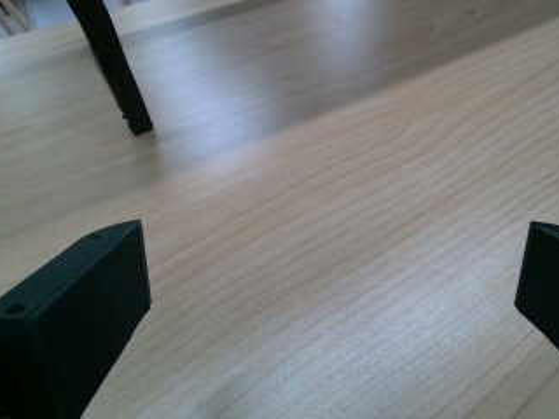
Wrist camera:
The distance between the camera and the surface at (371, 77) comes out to 12.5 inches.
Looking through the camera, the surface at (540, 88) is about 11.0 inches away.
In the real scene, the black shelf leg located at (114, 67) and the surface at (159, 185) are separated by 3.6 inches, point to point.
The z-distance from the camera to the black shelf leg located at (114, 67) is 10.4 inches.
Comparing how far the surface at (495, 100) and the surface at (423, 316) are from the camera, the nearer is the surface at (423, 316).
